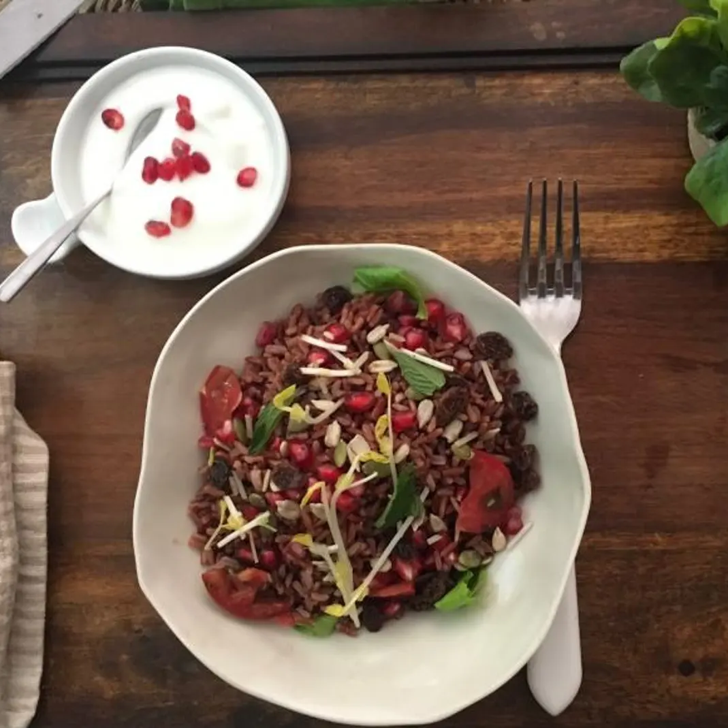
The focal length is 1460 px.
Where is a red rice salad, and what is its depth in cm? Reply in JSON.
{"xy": [360, 462], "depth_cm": 52.6}
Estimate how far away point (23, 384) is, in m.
0.570
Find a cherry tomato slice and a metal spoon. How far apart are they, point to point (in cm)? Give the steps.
Cherry tomato slice: pixel (244, 594), depth ≈ 53.2 cm
Metal spoon: pixel (67, 225), depth ≈ 55.3 cm
Gap across the image ≈ 15.3 cm
Depth gap = 55.3 - 53.2 = 2.1 cm
Distance = √(gap across the image² + depth gap²) = √(15.3² + 2.1²) = 15.4 cm
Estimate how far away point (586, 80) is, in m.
0.569
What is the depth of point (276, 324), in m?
0.551
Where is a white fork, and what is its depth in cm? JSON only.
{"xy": [556, 327], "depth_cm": 55.2}
